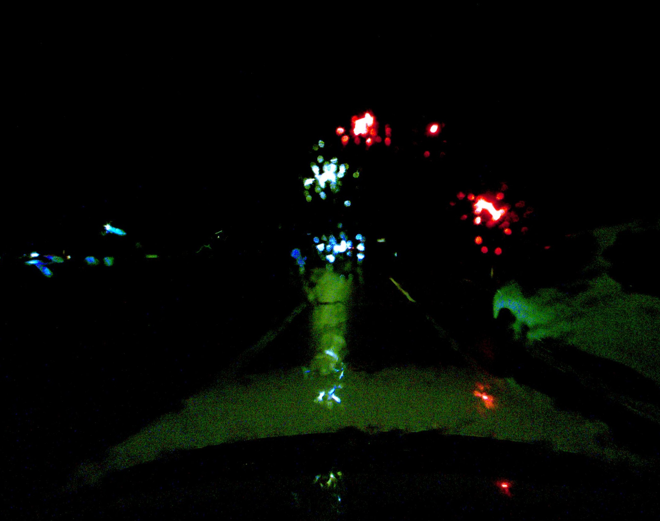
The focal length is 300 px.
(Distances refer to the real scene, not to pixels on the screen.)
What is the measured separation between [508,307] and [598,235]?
5.61 feet

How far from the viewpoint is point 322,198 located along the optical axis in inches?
1250

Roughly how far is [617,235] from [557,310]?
3.00ft

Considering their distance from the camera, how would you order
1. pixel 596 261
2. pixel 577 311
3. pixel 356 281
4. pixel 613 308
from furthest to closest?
pixel 356 281, pixel 577 311, pixel 596 261, pixel 613 308

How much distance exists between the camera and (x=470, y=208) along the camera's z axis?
2506cm

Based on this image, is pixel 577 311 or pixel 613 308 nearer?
pixel 613 308

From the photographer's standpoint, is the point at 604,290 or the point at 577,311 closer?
the point at 604,290

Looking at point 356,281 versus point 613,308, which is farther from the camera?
point 356,281

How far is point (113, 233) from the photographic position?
41045 mm

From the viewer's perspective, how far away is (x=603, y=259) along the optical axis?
2.42m

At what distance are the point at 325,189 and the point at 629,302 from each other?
1198 inches

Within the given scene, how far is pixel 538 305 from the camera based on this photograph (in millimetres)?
3257

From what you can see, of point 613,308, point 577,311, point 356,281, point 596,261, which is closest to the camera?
point 613,308

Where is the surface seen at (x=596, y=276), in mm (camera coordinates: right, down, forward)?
(2364, 140, 2462)

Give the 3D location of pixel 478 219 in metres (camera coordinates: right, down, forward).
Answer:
(12.09, -3.35, 23.47)

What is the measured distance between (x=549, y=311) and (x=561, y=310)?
0.19 metres

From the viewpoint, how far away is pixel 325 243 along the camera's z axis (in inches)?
1267

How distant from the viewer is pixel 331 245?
32183 millimetres

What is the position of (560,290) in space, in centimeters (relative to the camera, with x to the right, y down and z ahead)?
(237, 31, 291)

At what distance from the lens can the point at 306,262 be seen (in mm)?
24475

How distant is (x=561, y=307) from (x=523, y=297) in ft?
2.55

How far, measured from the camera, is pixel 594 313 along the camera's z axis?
242 cm

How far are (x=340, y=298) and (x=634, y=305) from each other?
7531 mm
